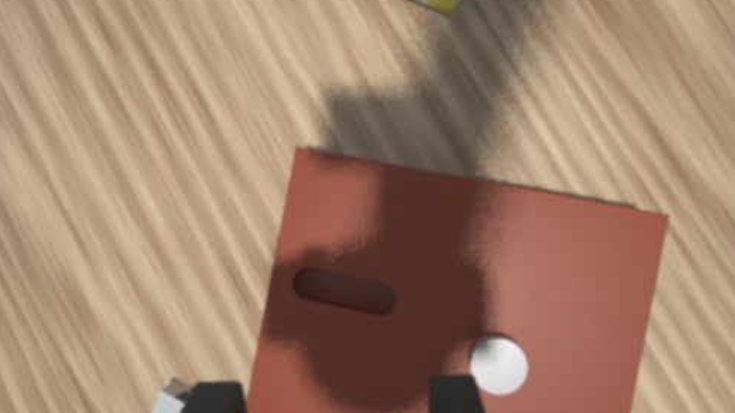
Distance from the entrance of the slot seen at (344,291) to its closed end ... 11 millimeters
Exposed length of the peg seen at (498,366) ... 8 millimeters
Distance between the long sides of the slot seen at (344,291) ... 16 millimeters
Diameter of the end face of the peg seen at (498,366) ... 24 millimeters
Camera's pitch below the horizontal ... 81 deg
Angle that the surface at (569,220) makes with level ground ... 0 deg
